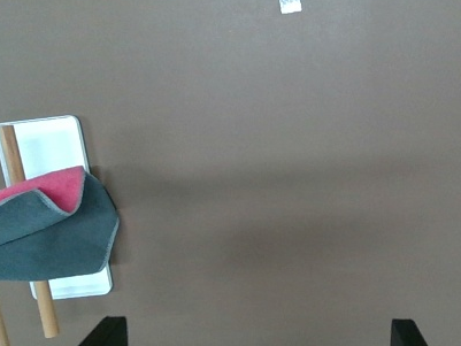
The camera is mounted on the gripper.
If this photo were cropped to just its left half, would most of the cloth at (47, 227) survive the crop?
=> yes
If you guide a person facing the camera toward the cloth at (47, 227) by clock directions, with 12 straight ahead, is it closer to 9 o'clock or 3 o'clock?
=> 3 o'clock
